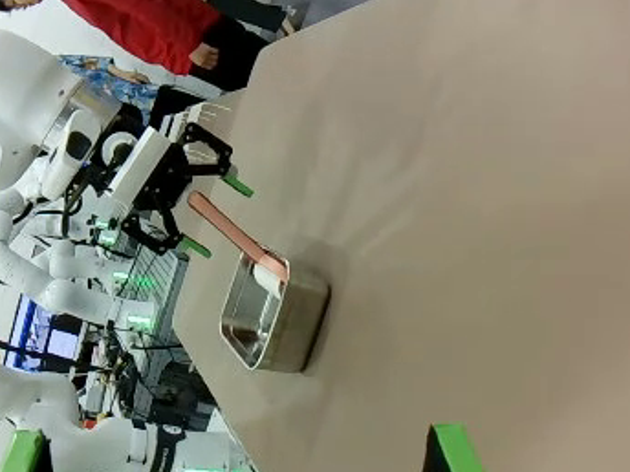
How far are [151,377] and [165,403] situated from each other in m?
0.19

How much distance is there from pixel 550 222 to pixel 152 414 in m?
2.02

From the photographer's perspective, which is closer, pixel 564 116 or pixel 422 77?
pixel 564 116

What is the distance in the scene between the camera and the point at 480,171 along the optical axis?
0.53m

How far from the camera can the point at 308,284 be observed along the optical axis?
2.250 ft

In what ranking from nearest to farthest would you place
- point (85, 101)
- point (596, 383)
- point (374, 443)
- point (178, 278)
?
1. point (596, 383)
2. point (374, 443)
3. point (85, 101)
4. point (178, 278)

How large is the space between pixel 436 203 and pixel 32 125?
1.327 feet

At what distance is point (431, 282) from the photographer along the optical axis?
547 mm

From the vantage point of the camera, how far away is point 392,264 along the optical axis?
611mm

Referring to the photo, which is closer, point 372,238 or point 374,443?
point 374,443

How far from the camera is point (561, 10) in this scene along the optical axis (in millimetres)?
485

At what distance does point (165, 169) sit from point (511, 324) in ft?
1.25

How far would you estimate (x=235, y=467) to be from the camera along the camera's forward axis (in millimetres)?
1145

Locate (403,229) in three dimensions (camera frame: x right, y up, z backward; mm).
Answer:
(83, 6, -613)

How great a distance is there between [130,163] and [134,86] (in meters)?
2.92

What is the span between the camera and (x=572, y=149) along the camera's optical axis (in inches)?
17.22

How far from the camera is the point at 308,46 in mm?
1033

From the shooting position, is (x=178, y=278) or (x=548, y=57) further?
(x=178, y=278)

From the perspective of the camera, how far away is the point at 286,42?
1148 mm

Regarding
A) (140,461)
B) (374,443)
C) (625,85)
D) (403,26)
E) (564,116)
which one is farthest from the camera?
(140,461)

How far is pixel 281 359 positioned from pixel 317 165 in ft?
0.91

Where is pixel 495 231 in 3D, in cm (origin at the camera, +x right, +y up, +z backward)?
(13.7, 0.4, -48.9)

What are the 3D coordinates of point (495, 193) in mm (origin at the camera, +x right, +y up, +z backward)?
(141, 34, -504)
